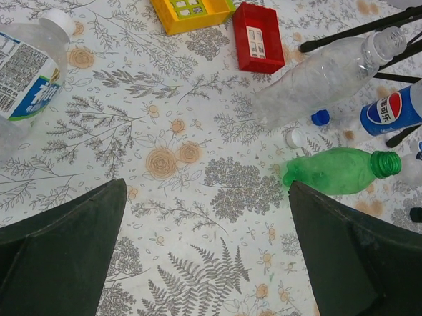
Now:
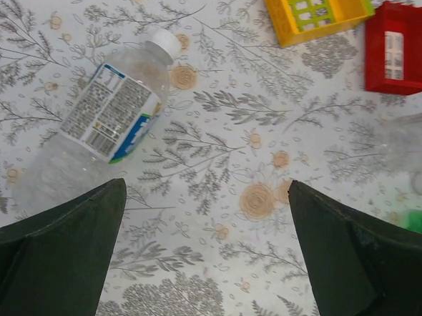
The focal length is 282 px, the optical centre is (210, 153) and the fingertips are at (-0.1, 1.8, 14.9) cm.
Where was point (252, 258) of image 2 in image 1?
[162, 213]
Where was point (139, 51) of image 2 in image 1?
[33, 26]
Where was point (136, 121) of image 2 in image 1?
[35, 82]
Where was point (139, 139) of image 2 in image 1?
[39, 104]
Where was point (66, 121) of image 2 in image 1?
out of view
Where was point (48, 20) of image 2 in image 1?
out of view
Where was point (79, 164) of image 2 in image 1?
out of view
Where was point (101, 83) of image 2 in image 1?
out of view
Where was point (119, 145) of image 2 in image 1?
[18, 102]
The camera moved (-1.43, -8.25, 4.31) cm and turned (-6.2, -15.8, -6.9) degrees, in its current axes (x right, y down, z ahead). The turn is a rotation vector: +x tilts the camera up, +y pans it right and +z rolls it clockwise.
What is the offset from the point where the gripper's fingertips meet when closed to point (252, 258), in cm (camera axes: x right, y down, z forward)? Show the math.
Match in image 1: (162, 213)
Lens distortion: small
Corrected for the turn = (162, 213) rotated by (6.2, 15.8, 6.9) degrees = (236, 180)
Parallax in y = 180 - 258 = -78 px
Pixels from centre = 180 - 153 = 27 px
Depth = (focal length · move down - pixels from centre · move ahead) / parallax = (282 · (-8.25) - 27 · 4.31) / (-78) = (-2326.5 - 116.37) / (-78) = -2442.87 / (-78) = 31.3 cm
Right of the camera = (x - centre x) · depth / focal length = (252 - 210) · 31.3 / 282 = 4.7 cm
Down from the camera = (y - centre y) · depth / focal length = (258 - 153) · 31.3 / 282 = 11.7 cm
From the fingertips = (right, down, depth) - fingertips = (4.7, 11.7, 31.3) - (-0.1, 1.8, 14.9) = (4.8, 9.9, 16.4) cm
Between the fingers? no
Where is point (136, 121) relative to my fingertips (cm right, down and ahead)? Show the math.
Match in image 1: (35, 82)
Lens distortion: small
Corrected for the turn = (35, 82) rotated by (6.2, 15.8, 6.9) degrees = (135, 44)
Parallax in y = 44 - 121 = -77 px
Pixels from centre = 44 - 153 = -109 px
Depth = (focal length · move down - pixels from centre · move ahead) / parallax = (282 · (-8.25) - (-109) · 4.31) / (-77) = (-2326.5 - (-469.79)) / (-77) = -1856.71 / (-77) = 24.1 cm
Right of the camera = (x - centre x) · depth / focal length = (136 - 210) · 24.1 / 282 = -6.3 cm
Down from the camera = (y - centre y) · depth / focal length = (121 - 153) · 24.1 / 282 = -2.7 cm
From the fingertips = (right, down, depth) - fingertips = (-6.3, -2.7, 24.1) - (-0.1, 1.8, 14.9) = (-6.2, -4.5, 9.2) cm
Between the fingers? no
